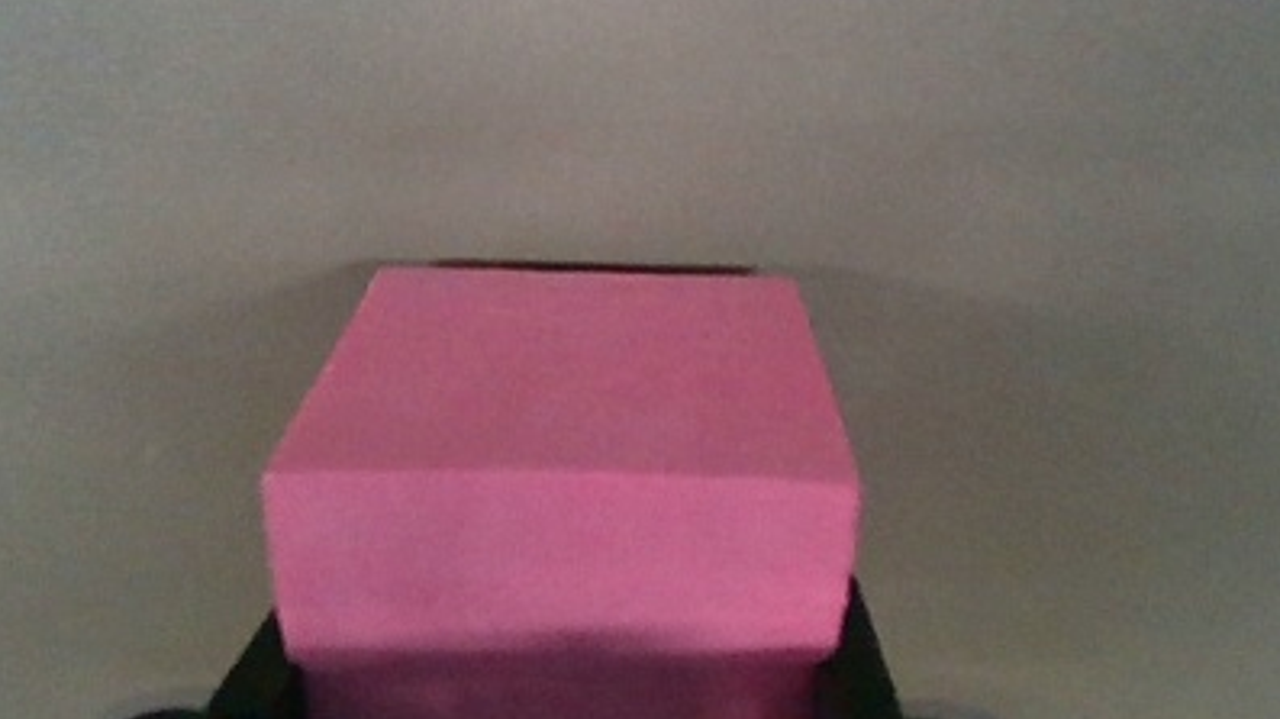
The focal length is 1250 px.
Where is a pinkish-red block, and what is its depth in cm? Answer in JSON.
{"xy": [562, 491], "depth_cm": 12.5}
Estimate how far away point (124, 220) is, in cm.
18.2
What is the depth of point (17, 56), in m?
0.174
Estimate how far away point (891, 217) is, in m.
0.187
